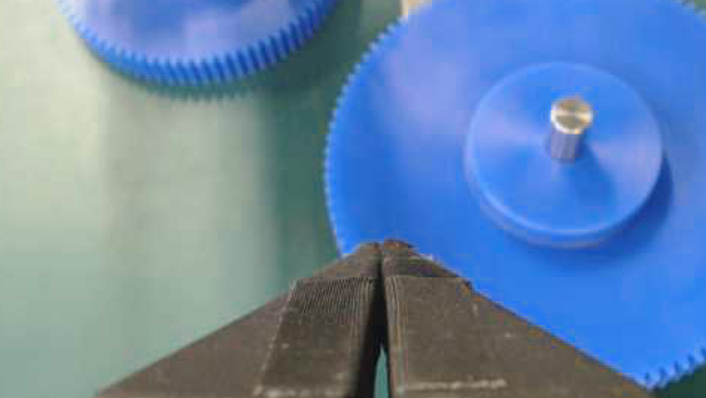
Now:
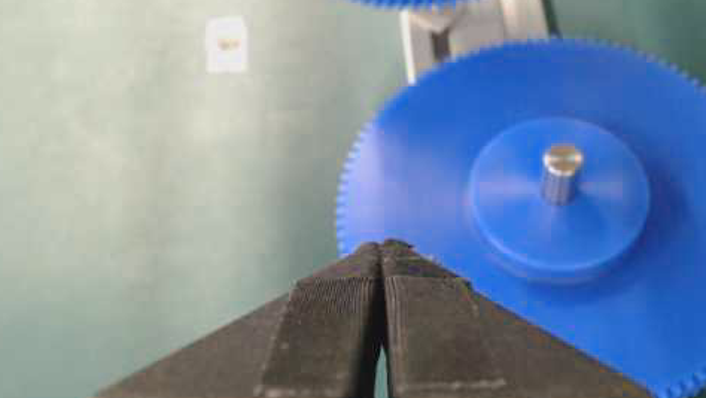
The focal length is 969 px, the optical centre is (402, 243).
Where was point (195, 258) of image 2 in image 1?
[173, 203]
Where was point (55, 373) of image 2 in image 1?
[27, 326]
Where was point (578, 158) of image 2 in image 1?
[588, 116]
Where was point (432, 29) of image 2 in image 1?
out of view
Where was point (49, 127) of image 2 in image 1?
[13, 54]
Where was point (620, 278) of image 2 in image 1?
[627, 242]
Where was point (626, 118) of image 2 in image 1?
[638, 63]
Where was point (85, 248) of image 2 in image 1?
[55, 190]
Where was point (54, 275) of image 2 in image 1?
[22, 219]
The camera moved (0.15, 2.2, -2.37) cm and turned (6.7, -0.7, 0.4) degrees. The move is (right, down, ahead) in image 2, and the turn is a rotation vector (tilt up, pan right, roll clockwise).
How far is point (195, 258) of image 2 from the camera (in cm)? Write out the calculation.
Match in image 1: (173, 203)
Lens distortion: small
With the camera's turn undone = (173, 203) rotated by (-6.7, 0.7, -0.4) degrees = (185, 318)
Disparity in y = 318 - 258 = 60 px
Pixels from centre = 318 - 243 = 75 px
Depth = (focal length * move down - pixels from centre * move ahead) / disparity = (969 * 2.2 - 75 * (-2.37)) / 60 = (2131.8 - (-177.75)) / 60 = 2309.55 / 60 = 38.5 cm
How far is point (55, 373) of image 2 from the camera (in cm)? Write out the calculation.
Match in image 1: (27, 326)
Lens distortion: small
With the camera's turn undone = (27, 326) rotated by (-6.7, 0.7, -0.4) degrees = (35, 444)
Disparity in y = 444 - 373 = 71 px
Pixels from centre = 444 - 243 = 201 px
Depth = (focal length * move down - pixels from centre * move ahead) / disparity = (969 * 2.2 - 201 * (-2.37)) / 71 = (2131.8 - (-476.37)) / 71 = 2608.17 / 71 = 36.7 cm
